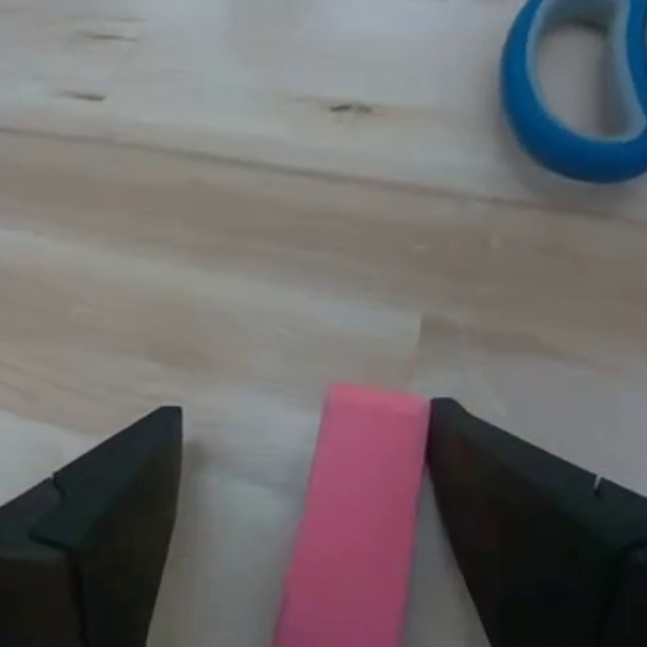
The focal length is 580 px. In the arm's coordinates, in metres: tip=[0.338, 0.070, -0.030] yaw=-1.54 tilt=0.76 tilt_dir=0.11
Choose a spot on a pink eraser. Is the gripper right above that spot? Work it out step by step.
Pink eraser: at (353, 513)
Going straight down, the gripper lands at: (305, 426)
Error right in the picture: about 0.006 m
Error up in the picture: about -0.017 m
Picture right, in the arm's axes = (cos(yaw), sin(yaw)) = (cos(-1.54), sin(-1.54)) = (0.031, -1.000)
Picture up, in the arm's axes = (-sin(yaw), cos(yaw)) = (1.000, 0.031)
Move = error right * picture right + error up * picture up = 0.006 * (0.031, -1.000) + (-0.017) * (1.000, 0.031) = (-0.017, -0.007) m
New position = tip + move = (0.338, 0.070) + (-0.017, -0.007) = (0.321, 0.063) m
Distance to move = sqrt((-0.017)^2 + (-0.007)^2) = 0.018 m
Lined up (within 0.02 m)? 0.018 < 0.02, so yes
